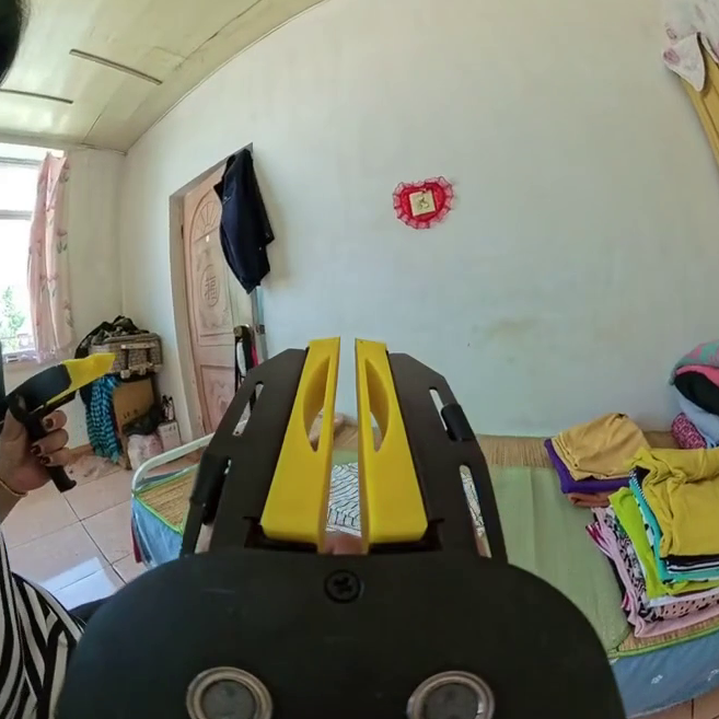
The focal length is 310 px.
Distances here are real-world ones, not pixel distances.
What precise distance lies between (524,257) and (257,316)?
5.413 feet

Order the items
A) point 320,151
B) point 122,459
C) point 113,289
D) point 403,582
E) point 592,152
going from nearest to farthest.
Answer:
point 403,582 → point 592,152 → point 320,151 → point 122,459 → point 113,289

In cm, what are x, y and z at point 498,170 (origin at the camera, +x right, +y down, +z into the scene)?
(68.7, -90.9, 123.8)

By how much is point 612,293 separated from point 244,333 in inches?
83.95

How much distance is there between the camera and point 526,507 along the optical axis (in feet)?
2.87

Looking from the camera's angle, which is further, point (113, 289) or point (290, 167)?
point (113, 289)

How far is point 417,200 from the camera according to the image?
4.727 ft

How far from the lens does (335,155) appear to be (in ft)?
5.19

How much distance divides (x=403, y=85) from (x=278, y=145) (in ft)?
3.01

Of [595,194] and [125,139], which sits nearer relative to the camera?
[595,194]

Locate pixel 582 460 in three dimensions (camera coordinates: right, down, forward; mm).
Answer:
(754, 343, 850)

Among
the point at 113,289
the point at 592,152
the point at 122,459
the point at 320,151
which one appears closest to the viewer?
the point at 592,152

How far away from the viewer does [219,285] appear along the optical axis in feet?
7.16

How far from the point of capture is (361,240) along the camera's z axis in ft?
5.28

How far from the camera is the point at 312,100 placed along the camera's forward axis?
1574 mm

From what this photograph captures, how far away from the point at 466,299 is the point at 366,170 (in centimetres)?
90.7

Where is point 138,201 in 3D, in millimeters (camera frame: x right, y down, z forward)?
(-2502, -1775, 2646)

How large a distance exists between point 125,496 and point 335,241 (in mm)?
2549

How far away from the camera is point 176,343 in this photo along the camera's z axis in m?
2.53

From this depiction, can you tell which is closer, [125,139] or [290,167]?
[290,167]

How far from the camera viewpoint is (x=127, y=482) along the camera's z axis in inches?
84.33

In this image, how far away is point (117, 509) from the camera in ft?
5.70

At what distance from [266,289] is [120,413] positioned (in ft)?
6.46
